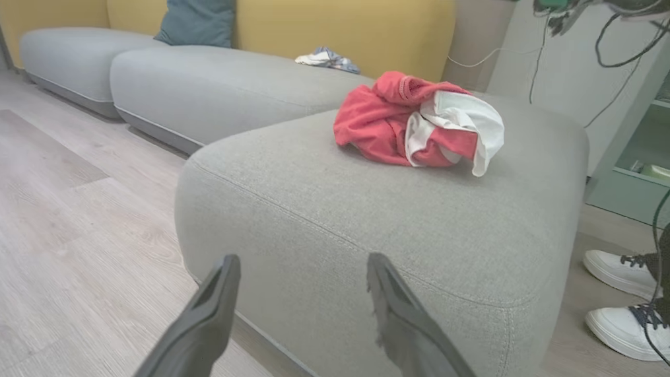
Can I get the width of the garment seen at [416, 123]?
A. 191 millimeters B. 65 millimeters C. 111 millimeters
C
how big is the garment seen at [416, 123] lengthwise
A. 96 millimeters B. 351 millimeters C. 148 millimeters D. 228 millimeters
D
Can you tell me whether the teal cushion or the garment seen at [416, 123] is closer to the camera?
A. the teal cushion B. the garment
B
